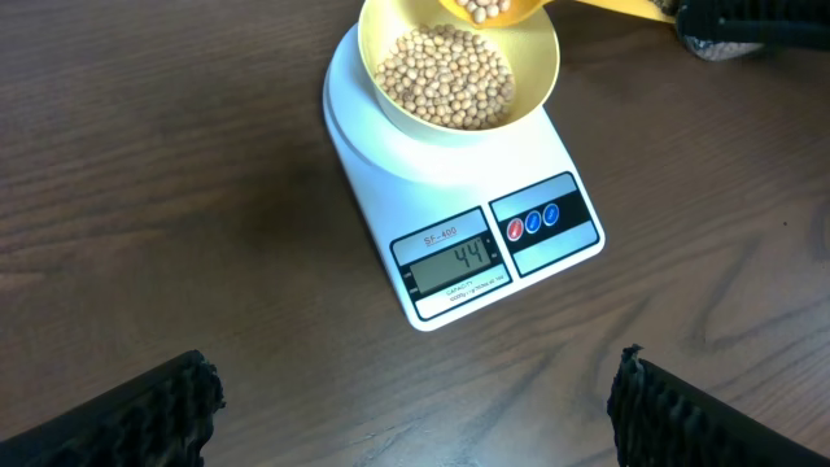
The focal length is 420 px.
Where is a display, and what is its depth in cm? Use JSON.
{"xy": [464, 258], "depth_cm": 27.8}
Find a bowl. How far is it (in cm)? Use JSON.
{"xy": [525, 40], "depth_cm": 27.1}
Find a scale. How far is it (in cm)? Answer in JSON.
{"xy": [480, 213], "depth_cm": 28.2}
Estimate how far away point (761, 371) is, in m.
0.302
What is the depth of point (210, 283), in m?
0.269
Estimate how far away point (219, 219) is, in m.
0.280
